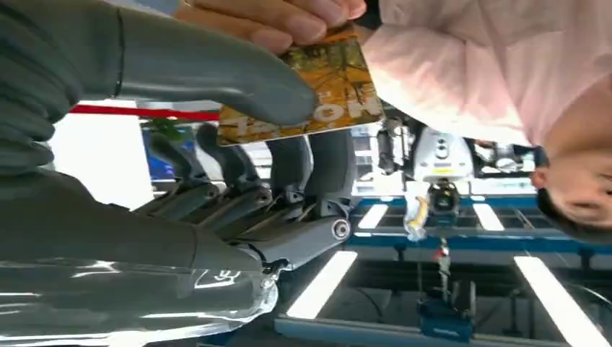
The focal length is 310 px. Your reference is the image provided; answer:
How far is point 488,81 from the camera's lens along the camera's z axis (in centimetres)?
41.4

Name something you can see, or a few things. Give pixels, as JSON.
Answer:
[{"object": "orange-and-yellow printed card", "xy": [340, 97]}]
